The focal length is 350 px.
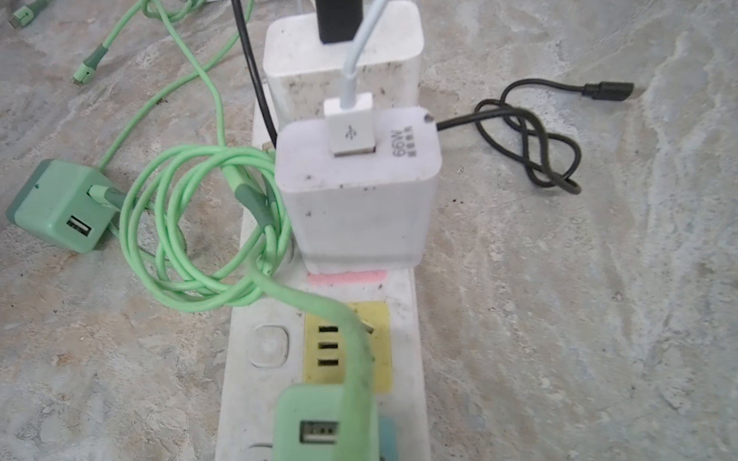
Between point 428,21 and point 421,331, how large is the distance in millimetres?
207

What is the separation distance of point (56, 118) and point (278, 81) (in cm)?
21.5

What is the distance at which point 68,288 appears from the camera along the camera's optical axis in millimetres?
175

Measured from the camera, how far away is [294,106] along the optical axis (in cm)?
13.8

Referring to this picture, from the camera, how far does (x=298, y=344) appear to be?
0.146 metres

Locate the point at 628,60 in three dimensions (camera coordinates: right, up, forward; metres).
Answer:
(0.153, 0.092, 0.248)

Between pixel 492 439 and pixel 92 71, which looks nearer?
pixel 492 439

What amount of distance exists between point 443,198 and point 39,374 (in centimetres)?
22.4

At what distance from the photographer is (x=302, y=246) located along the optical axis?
0.145 metres

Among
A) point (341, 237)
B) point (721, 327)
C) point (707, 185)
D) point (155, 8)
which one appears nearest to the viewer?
point (341, 237)

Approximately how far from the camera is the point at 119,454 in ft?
0.449

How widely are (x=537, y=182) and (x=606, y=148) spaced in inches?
1.78

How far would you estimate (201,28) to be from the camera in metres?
0.278

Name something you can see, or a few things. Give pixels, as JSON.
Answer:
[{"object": "black cable", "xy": [536, 147]}, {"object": "yellow socket", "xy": [379, 350]}, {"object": "white cable", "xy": [382, 5]}, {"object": "gripped mint green plug", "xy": [316, 438]}]

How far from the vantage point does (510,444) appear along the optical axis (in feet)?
0.469

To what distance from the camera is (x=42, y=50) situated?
0.272 metres

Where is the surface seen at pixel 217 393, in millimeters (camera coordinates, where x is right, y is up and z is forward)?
(-70, -71, 150)

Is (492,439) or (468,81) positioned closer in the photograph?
(492,439)
